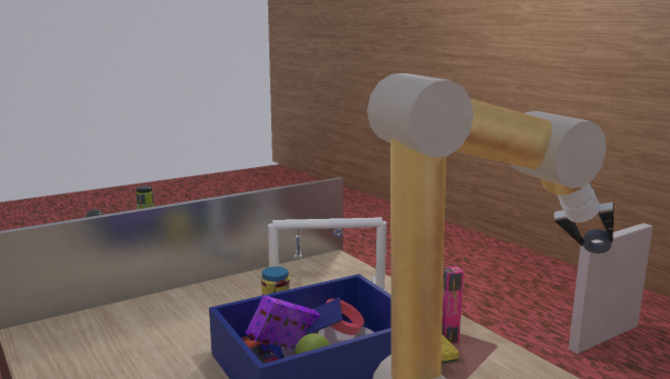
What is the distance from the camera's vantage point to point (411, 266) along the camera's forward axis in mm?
954

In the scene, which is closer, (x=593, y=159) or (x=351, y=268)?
(x=593, y=159)

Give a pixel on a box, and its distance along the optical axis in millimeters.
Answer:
(452, 303), 1485 millimeters

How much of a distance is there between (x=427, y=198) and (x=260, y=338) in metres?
0.598

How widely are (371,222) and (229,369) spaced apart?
22.84 inches

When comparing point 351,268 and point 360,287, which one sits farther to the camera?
point 351,268

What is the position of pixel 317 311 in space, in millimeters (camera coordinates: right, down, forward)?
(-41, 286, 1477)

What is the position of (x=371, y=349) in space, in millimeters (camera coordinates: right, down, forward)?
(77, 337, 1316)

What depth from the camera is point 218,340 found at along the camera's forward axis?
140.9cm

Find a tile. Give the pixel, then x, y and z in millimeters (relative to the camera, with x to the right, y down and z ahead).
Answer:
(326, 317), at (-19, 293, 1439)

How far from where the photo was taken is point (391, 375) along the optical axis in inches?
41.47

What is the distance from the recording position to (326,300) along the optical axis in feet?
5.198

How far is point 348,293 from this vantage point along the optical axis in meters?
1.612

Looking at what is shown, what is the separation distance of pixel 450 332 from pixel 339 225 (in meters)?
0.428

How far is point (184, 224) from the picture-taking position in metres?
1.807

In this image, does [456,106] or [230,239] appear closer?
[456,106]

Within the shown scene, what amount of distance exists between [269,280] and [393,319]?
0.603 m

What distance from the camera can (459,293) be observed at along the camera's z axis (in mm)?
1483

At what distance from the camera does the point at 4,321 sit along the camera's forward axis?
63.07 inches
